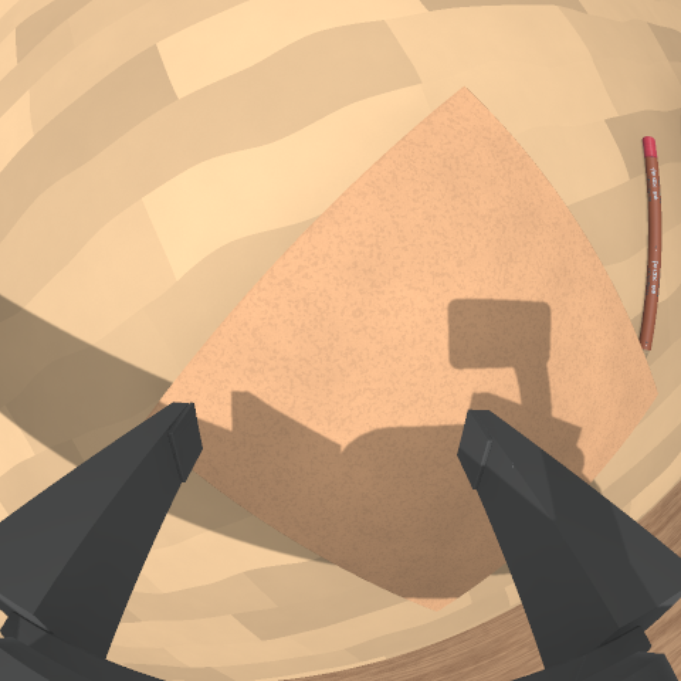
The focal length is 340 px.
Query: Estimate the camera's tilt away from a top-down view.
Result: 13°
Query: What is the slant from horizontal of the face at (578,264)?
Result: 0°
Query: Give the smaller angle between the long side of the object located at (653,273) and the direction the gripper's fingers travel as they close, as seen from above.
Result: 88°
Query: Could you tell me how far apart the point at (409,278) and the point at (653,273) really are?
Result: 17 cm
